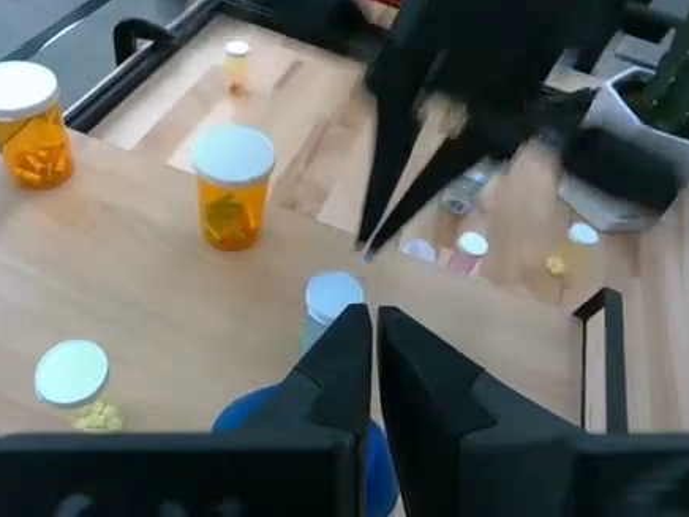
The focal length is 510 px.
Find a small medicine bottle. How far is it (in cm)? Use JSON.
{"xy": [13, 92], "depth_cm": 28.0}
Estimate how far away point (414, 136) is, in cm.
22.9
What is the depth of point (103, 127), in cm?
56.8
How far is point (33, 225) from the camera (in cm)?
30.6
